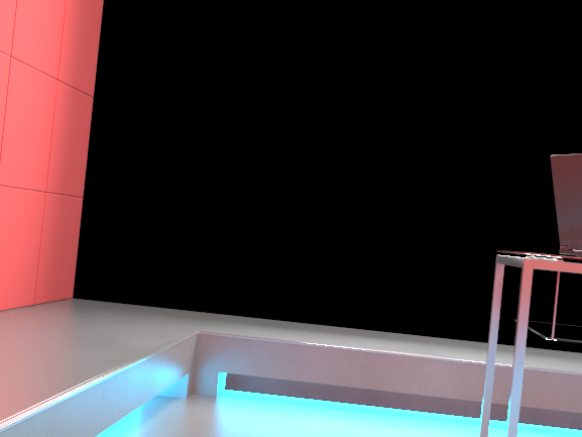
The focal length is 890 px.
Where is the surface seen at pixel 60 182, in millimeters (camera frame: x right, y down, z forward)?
(-1059, -166, 4133)

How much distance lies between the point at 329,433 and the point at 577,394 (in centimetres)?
103

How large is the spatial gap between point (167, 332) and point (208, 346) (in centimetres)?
19

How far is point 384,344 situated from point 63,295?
160 cm

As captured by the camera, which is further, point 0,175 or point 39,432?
point 0,175

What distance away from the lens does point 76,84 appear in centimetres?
422

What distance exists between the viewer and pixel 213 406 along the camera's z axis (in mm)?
3383

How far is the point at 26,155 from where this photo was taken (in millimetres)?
3728

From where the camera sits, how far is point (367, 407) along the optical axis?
3.66 metres

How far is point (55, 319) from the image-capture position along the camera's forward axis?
354 centimetres

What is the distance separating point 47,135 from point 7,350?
1492 millimetres

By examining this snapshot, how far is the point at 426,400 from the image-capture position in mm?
3678

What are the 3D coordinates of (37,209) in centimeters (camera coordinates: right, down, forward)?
(-110, -4, 390)

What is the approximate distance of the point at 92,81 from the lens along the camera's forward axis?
14.5 ft

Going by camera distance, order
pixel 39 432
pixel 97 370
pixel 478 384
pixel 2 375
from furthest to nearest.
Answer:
pixel 478 384 → pixel 97 370 → pixel 2 375 → pixel 39 432

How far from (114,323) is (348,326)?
1.23 m

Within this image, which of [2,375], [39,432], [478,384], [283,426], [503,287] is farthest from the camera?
[503,287]

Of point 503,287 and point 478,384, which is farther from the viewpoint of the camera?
point 503,287

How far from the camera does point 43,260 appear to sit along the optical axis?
13.2 feet

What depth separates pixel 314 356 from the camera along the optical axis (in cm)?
353

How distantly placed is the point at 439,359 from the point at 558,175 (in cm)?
118

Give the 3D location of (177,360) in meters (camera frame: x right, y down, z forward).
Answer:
(-0.41, 0.51, 3.24)

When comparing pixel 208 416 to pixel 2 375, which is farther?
pixel 208 416
